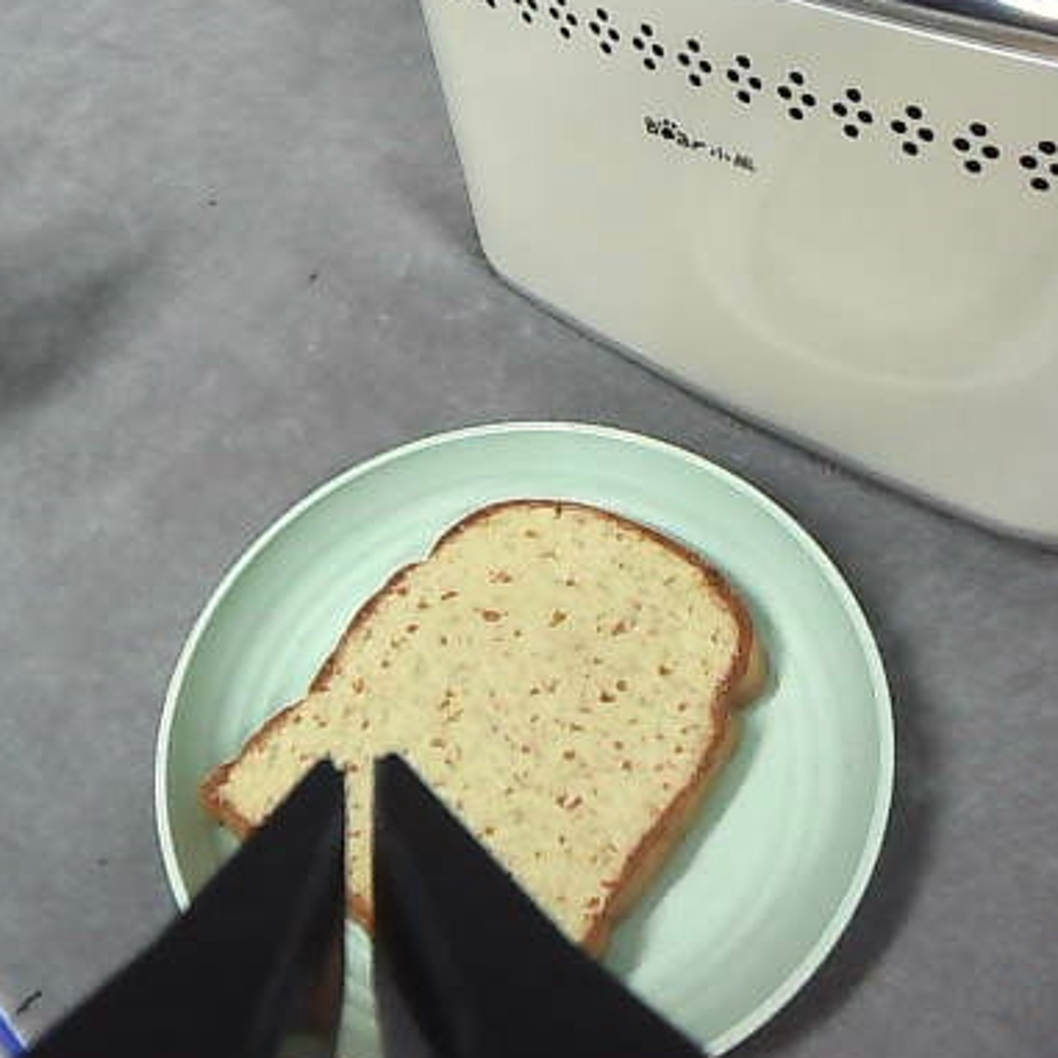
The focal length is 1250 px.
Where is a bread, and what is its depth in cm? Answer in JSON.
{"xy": [562, 662], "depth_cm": 35.2}
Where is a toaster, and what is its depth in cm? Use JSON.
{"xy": [840, 120], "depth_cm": 27.3}
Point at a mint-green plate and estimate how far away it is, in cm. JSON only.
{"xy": [748, 912], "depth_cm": 31.8}
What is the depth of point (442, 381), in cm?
45.0
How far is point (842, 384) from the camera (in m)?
0.339
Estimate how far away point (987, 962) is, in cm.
29.9
